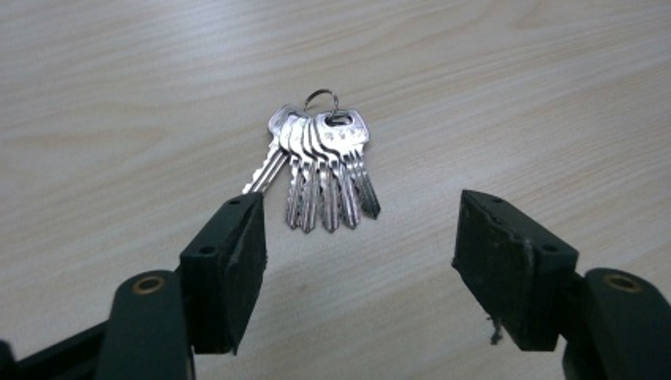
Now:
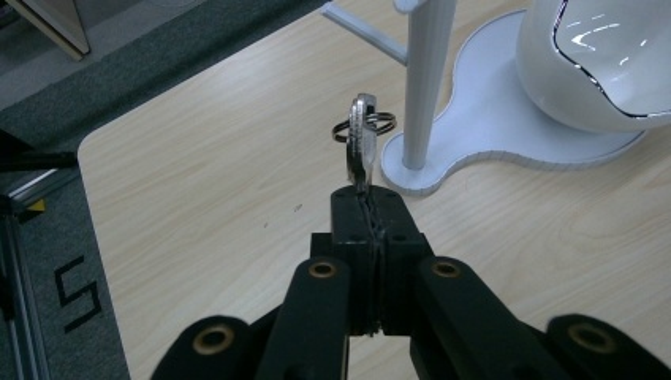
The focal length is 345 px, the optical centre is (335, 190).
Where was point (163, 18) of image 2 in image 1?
out of view
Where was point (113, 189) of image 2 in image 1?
out of view
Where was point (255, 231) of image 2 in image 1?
out of view
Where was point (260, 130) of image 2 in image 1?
out of view
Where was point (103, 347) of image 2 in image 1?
out of view
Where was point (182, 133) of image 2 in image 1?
out of view
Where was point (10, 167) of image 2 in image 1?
out of view
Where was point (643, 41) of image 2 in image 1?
out of view
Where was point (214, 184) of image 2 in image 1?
out of view
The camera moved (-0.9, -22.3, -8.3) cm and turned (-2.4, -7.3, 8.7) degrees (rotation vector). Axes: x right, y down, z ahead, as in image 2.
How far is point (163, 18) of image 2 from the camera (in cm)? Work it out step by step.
Match in image 1: out of view, so can't triangulate
Estimated depth ≈ 144.8 cm
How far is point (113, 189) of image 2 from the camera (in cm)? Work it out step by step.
Match in image 1: out of view, so can't triangulate
Estimated depth ≈ 35.6 cm
